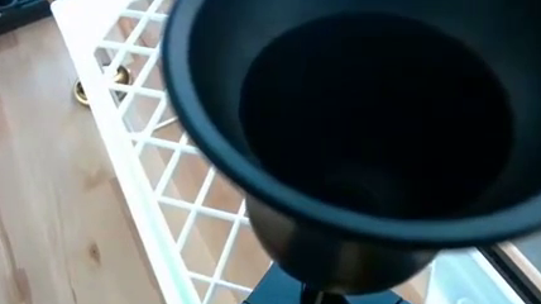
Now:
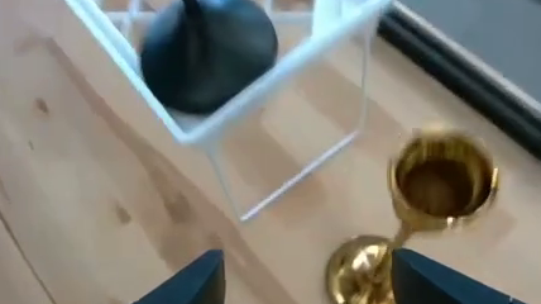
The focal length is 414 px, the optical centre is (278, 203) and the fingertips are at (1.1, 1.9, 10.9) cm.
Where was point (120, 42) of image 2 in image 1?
[192, 301]
